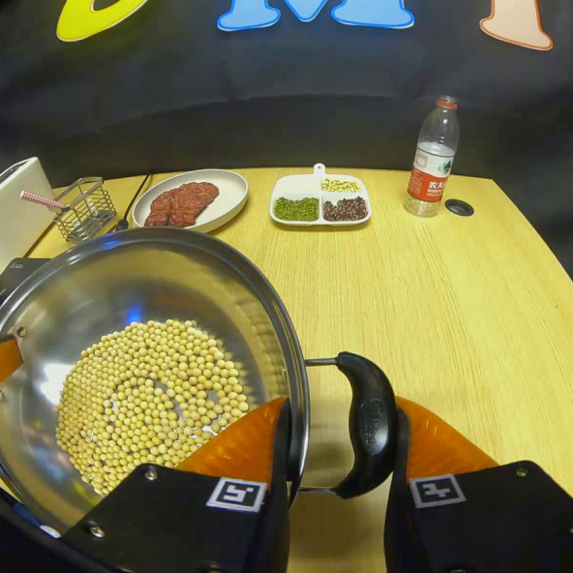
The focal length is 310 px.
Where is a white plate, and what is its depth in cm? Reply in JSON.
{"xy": [300, 186], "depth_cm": 52.3}
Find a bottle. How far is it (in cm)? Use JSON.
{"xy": [437, 135], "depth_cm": 39.4}
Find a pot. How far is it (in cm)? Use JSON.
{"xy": [154, 273], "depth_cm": 21.7}
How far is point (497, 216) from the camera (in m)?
0.509
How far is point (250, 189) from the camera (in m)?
0.544
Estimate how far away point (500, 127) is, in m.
0.506
